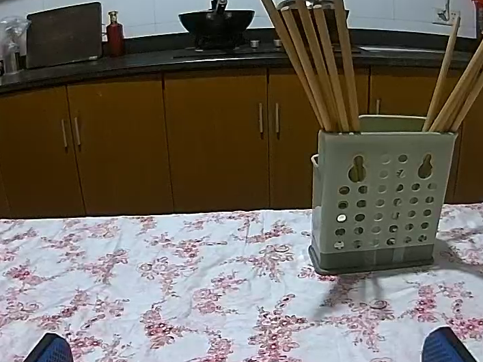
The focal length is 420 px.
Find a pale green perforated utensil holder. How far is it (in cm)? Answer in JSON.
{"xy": [375, 207], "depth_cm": 38.4}
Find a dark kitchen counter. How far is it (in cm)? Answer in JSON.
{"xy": [180, 57], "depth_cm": 153.0}
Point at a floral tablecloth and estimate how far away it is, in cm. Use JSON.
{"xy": [180, 316], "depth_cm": 35.5}
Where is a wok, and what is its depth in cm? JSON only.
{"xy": [216, 22], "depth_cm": 152.8}
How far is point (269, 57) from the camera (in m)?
1.44
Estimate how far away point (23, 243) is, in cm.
48.1
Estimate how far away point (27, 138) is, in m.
1.52
